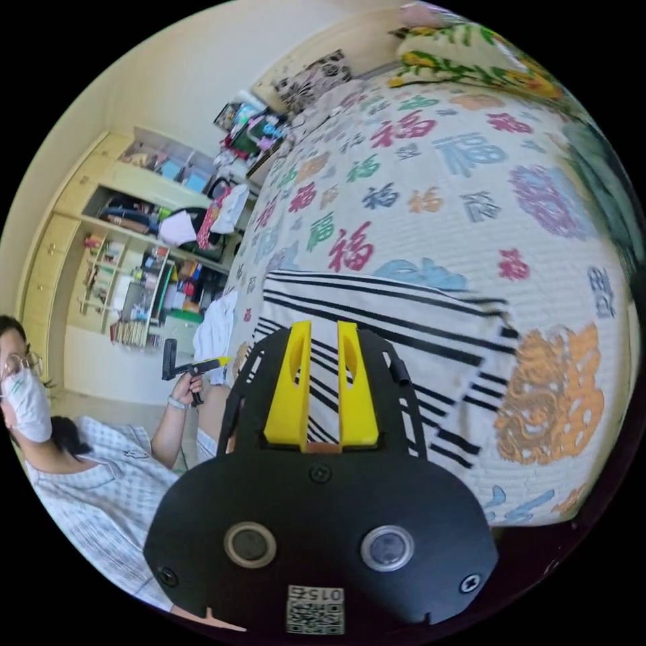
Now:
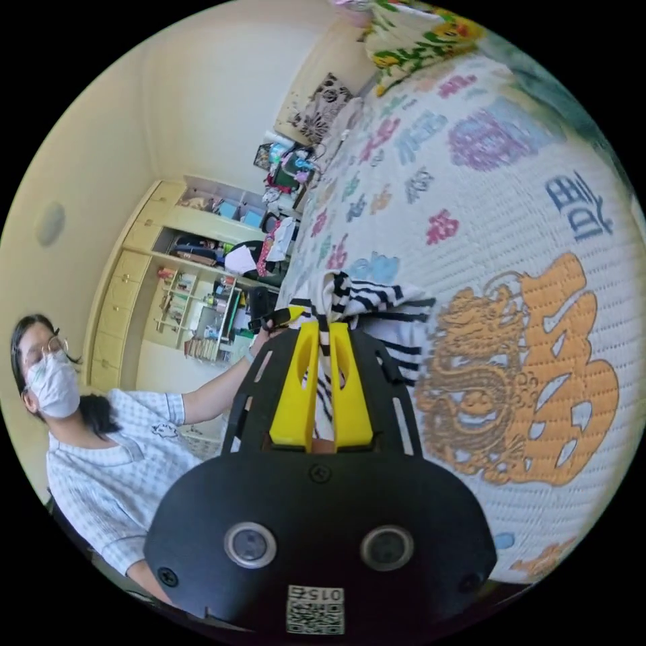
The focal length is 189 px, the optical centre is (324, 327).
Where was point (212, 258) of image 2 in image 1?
[145, 224]
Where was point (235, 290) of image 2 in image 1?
[168, 263]
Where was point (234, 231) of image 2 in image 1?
[173, 195]
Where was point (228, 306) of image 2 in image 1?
[158, 282]
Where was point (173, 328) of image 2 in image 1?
[97, 308]
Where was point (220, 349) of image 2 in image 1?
[149, 333]
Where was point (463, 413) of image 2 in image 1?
[528, 425]
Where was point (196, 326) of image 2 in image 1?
[121, 305]
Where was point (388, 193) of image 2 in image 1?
[438, 197]
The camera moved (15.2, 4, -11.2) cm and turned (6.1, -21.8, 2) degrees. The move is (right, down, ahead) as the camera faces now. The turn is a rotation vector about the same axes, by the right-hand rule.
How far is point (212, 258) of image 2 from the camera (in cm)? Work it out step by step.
In image 1: (145, 224)
Lens distortion: too large to triangulate
Depth by eye ≈ 224.1 cm
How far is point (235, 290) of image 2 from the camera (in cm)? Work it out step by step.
In image 1: (168, 263)
Lens distortion: too large to triangulate
Depth by eye ≈ 242.4 cm
